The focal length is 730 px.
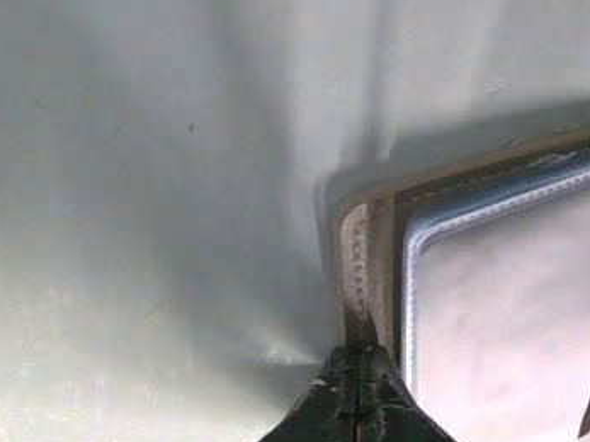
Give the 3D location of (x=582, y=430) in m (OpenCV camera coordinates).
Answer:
(0.077, 0.056, 0.185)

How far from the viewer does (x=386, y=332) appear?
0.478 feet

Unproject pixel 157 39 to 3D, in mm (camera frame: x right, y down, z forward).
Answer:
(-18, -24, 103)

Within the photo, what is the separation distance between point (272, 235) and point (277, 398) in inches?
1.63

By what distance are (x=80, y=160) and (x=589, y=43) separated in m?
0.088

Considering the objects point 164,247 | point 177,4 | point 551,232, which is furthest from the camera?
point 551,232

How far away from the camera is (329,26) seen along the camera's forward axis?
110 mm

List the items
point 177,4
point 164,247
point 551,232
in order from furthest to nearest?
1. point 551,232
2. point 164,247
3. point 177,4

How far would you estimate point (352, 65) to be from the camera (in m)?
0.115

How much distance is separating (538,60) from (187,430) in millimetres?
97

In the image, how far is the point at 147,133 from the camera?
0.360 feet

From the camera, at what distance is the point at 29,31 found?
97 millimetres

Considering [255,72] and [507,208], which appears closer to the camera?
[255,72]

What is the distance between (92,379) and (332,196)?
0.175 ft

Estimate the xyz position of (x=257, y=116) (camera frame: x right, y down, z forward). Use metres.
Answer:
(-0.005, -0.016, 0.114)

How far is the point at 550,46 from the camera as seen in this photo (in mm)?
125

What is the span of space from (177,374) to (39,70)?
6.2 cm

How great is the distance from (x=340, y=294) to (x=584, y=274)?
0.055 m

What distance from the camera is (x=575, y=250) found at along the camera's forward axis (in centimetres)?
14.8

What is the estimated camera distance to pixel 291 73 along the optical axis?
112mm

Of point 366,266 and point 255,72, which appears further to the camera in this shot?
point 366,266

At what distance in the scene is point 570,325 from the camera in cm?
16.0
